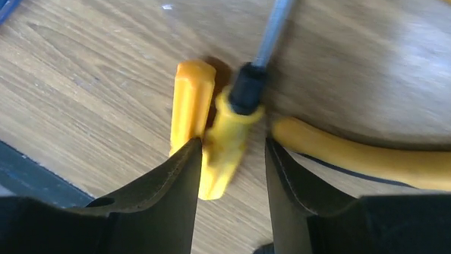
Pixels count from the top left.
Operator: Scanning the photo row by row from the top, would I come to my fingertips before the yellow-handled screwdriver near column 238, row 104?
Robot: No.
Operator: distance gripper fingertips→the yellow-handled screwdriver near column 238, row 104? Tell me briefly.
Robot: 3 cm, roughly.
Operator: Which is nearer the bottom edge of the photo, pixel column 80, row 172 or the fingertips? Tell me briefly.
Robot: Pixel column 80, row 172 is nearer the bottom of the photo than the fingertips.
